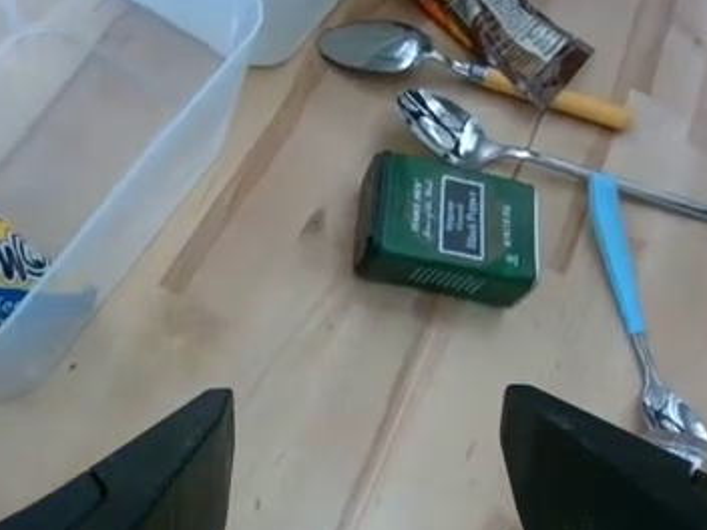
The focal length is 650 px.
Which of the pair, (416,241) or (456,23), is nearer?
(416,241)

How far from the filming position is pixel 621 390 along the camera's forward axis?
1.075 ft

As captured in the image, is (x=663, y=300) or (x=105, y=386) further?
(x=663, y=300)

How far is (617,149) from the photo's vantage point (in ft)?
1.314

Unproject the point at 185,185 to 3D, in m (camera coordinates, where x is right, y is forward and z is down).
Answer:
(-0.079, 0.303, -0.037)

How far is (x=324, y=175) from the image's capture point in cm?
34.0

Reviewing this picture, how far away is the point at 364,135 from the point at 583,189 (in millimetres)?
129

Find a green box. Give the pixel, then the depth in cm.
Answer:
(452, 229), 30.6 cm

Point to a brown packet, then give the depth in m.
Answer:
[507, 23], 0.409 m

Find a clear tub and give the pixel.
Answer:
(97, 123)

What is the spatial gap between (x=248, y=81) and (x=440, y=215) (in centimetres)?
13.3

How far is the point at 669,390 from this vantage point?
1.087ft

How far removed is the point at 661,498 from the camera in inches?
2.67

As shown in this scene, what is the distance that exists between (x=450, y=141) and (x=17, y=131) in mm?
217

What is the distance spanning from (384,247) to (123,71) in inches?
6.67

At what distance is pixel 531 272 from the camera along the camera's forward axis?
306 mm

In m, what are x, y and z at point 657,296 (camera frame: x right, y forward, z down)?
(0.163, 0.360, 0.017)

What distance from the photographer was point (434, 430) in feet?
0.965

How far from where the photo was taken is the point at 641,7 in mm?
466

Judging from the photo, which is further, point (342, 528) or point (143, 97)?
point (143, 97)
